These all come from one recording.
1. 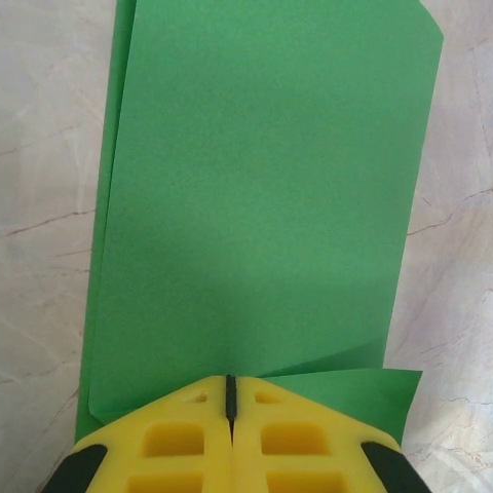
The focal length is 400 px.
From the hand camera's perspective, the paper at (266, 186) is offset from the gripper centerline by 4.4 centimetres up.
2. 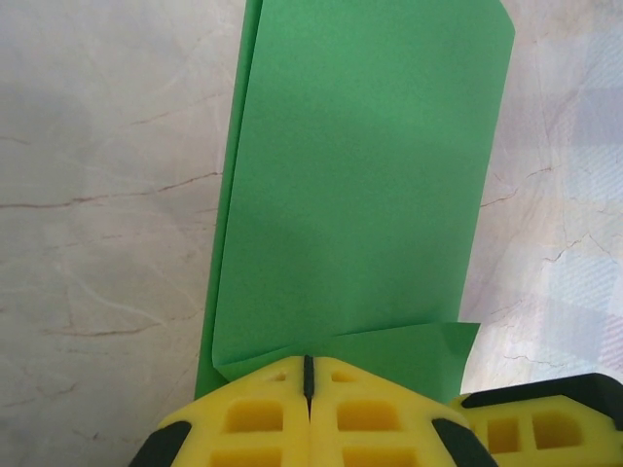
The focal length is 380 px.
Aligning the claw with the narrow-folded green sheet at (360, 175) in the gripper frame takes 1.3 centimetres right and 4.3 centimetres up.
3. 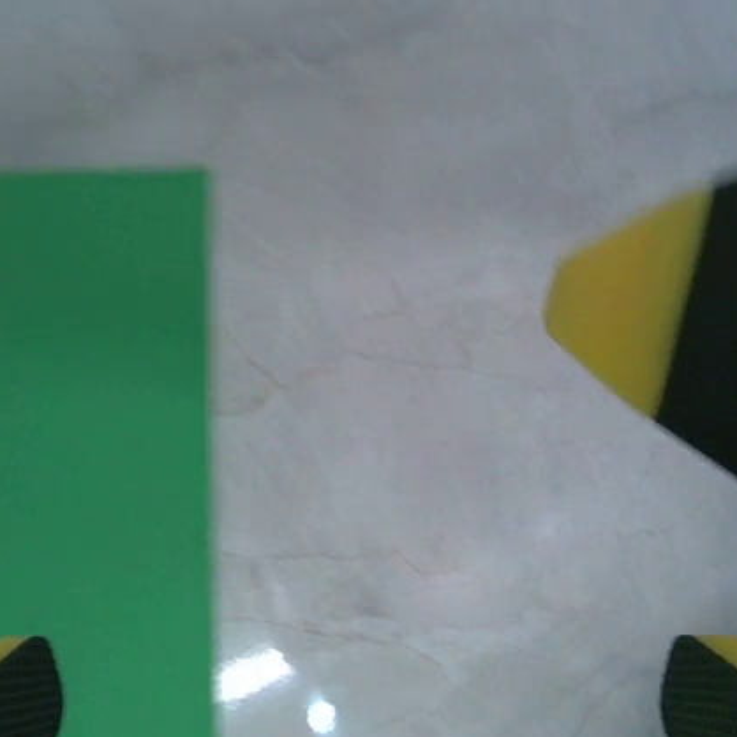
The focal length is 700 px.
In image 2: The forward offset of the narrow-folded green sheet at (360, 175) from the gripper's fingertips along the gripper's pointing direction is 2.5 centimetres.
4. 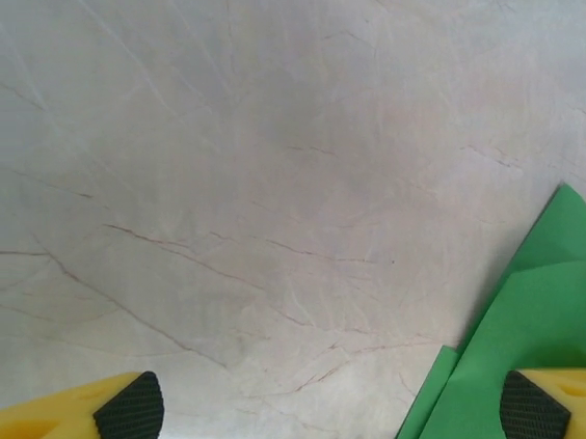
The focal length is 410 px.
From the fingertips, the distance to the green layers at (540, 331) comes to 12.9 centimetres.
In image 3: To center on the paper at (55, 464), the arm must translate left.
